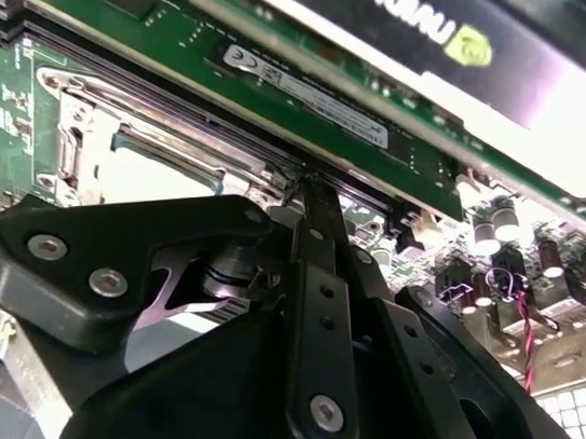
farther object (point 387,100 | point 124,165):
point 124,165
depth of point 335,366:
7 centimeters
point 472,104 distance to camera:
5 centimeters
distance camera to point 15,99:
16 centimeters
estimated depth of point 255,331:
8 centimeters
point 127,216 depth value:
9 centimeters
